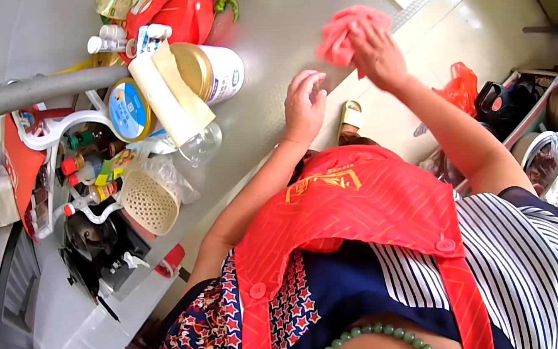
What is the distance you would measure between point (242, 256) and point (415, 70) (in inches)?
54.08

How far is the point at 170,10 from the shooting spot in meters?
0.384

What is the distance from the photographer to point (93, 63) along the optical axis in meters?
0.484

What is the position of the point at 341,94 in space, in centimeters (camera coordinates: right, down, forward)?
(32.2, -41.1, 124.4)

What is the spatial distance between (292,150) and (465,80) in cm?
123.9

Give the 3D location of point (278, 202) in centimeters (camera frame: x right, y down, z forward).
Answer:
(0.0, 3.3, 30.9)

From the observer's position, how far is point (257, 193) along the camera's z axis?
0.413m

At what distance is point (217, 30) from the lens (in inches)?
20.18

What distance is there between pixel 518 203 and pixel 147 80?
1.800 feet

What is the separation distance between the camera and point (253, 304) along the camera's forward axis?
0.203 m

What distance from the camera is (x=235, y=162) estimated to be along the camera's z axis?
678 mm

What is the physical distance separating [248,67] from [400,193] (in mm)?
464

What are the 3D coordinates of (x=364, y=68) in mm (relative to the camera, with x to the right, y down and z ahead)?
(165, -206, 448)

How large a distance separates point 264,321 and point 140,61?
439 millimetres

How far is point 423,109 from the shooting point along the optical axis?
1.235 ft

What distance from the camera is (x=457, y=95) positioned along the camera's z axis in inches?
41.62

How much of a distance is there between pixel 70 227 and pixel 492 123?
6.746 feet

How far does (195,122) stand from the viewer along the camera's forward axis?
0.404m
